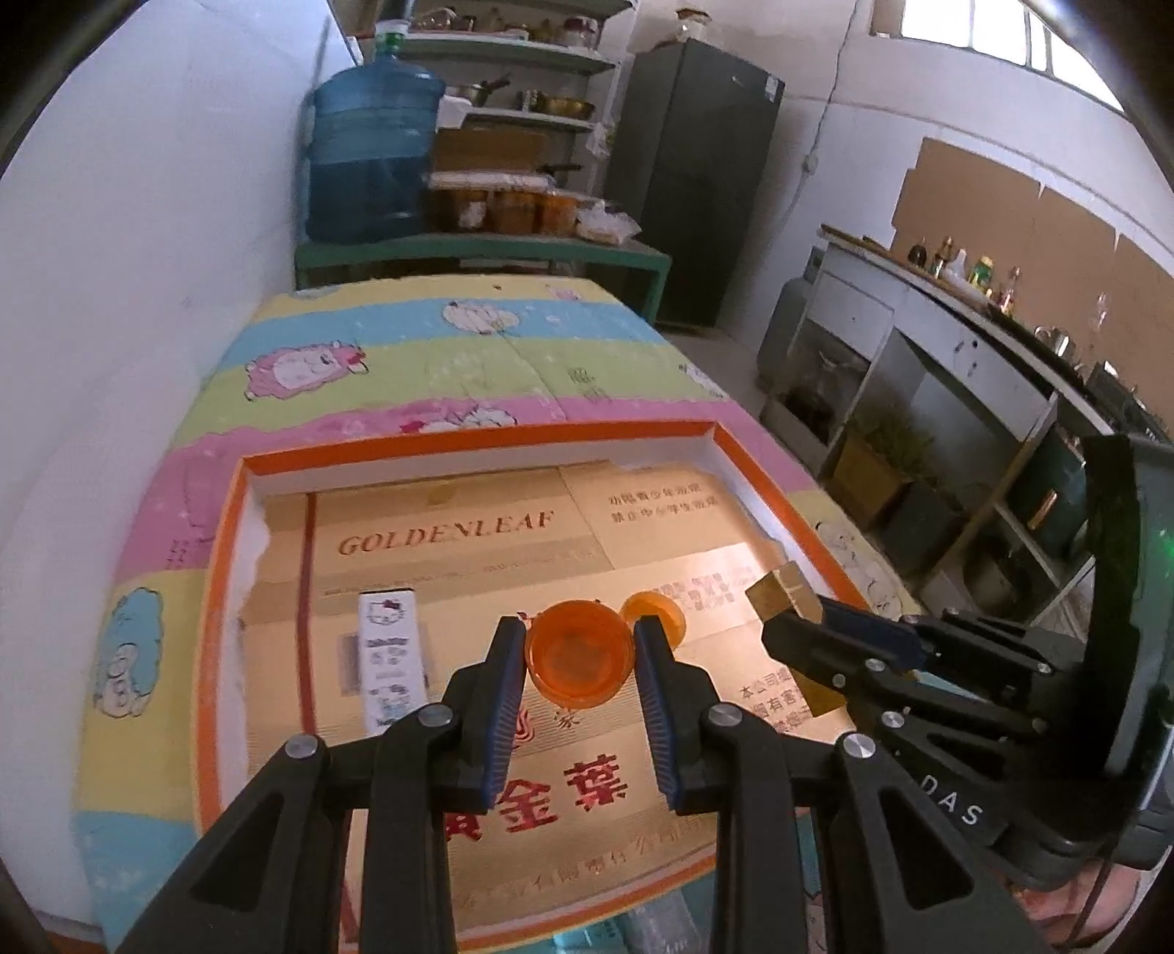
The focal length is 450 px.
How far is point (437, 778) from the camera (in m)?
0.07
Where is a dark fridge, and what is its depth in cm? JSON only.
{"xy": [690, 185], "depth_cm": 154.4}
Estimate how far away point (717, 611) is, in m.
0.21
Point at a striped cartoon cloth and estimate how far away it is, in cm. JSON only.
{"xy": [412, 367], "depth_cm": 34.7}
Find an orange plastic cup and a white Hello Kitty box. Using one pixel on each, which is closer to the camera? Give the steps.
Orange plastic cup: at (579, 652), depth ≈ 12.4 cm
White Hello Kitty box: at (391, 660), depth ≈ 15.4 cm
Depths: 12.4 < 15.4
Answer: orange plastic cup
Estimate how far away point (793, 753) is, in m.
0.07
